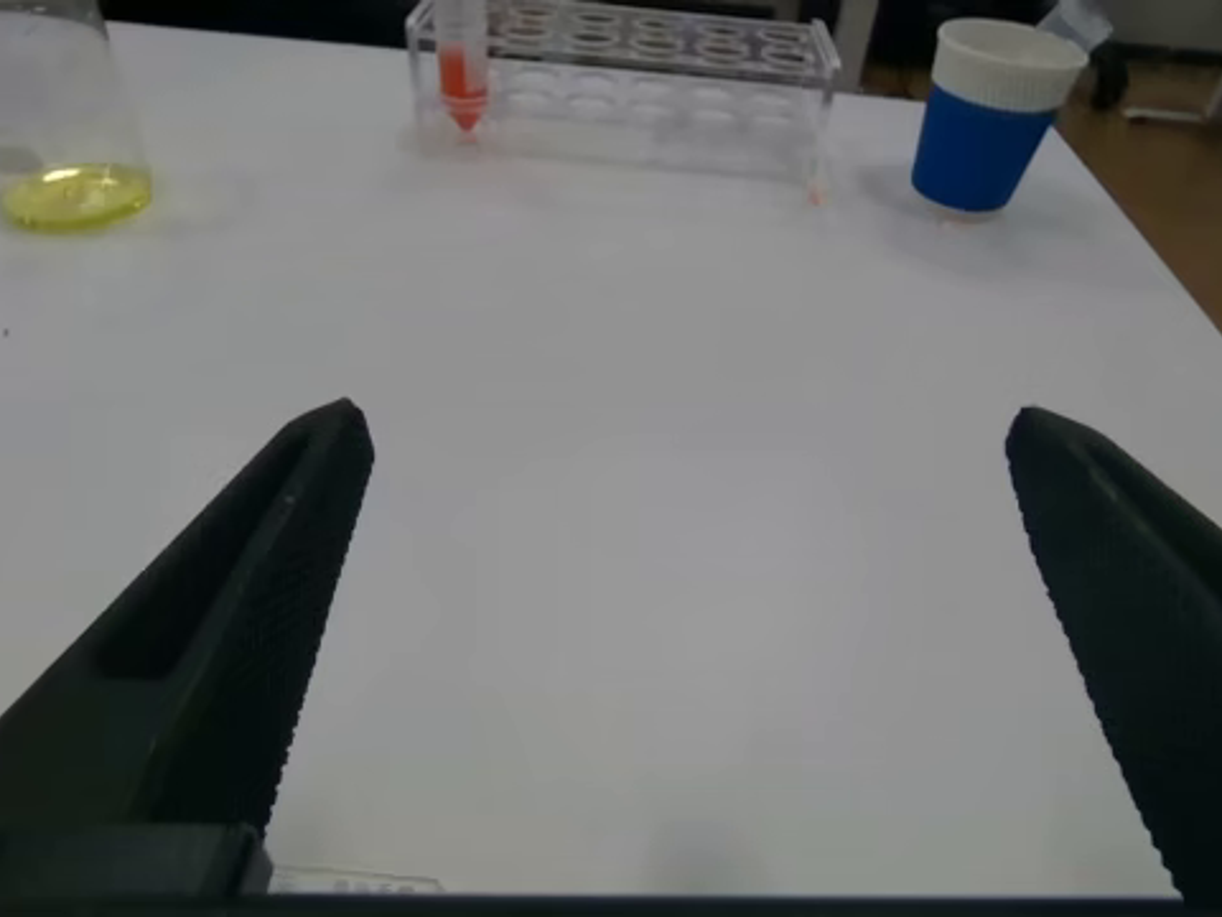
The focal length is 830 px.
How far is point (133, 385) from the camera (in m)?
0.326
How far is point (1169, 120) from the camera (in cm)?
261.6
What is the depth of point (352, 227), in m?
0.428
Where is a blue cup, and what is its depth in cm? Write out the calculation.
Location: (1004, 64)
Endpoints: (927, 106), (1045, 129)
Apparent size = √((1045 − 927)² + (129 − 106)²) = 120 px
True size ≈ 6.3 cm
Depth = focal length × true size ÷ apparent size = 830 × 6.3 ÷ 120 = 43.6 cm
